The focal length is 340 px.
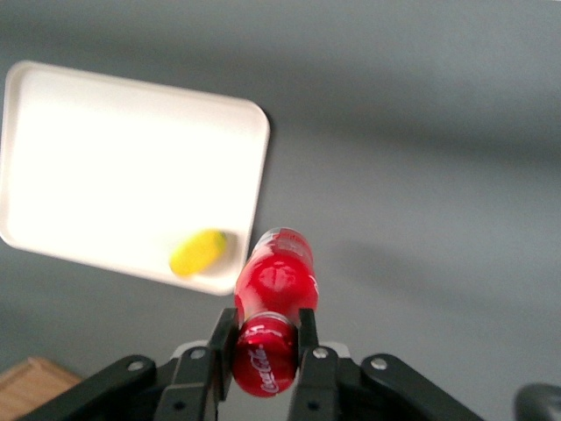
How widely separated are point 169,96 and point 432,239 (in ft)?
1.331

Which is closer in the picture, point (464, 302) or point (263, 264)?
point (263, 264)

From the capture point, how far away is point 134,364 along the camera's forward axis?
0.104m

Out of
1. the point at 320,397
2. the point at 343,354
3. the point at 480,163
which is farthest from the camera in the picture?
the point at 480,163

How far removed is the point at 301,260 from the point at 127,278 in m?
0.394

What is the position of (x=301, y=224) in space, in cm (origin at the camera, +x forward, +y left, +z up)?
(46.4, -2.3, -1.8)

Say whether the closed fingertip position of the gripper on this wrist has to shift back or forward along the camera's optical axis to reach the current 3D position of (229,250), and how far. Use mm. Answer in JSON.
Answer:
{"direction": "forward", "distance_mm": 320}

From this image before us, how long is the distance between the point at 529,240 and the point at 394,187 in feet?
0.623

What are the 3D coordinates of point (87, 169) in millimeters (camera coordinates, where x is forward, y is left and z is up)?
(482, 283, 59)

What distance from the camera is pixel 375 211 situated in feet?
1.490

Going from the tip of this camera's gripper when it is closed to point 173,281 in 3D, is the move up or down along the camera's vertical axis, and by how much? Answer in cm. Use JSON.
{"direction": "down", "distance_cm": 5.0}

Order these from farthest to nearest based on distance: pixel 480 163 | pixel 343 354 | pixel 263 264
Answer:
pixel 480 163 > pixel 263 264 > pixel 343 354

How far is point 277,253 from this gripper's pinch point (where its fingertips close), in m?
0.045

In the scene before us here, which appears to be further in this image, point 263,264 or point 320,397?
point 263,264

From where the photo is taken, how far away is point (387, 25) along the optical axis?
16.84 inches

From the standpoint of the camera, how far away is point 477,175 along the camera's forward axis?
43.8 cm

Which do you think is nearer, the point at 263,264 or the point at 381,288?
the point at 263,264

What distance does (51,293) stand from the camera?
1.670 feet

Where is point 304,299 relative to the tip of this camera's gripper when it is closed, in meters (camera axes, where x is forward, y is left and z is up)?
(0.018, -0.020, 0.008)

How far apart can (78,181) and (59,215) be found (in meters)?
0.060

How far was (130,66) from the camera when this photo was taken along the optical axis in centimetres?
46.0

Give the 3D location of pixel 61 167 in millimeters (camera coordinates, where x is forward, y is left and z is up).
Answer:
(485, 322, 62)

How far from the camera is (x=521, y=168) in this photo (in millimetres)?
433

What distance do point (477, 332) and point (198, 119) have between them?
1.580 feet

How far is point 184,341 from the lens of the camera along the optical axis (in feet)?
1.639

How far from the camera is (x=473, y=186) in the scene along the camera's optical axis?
1.444 ft
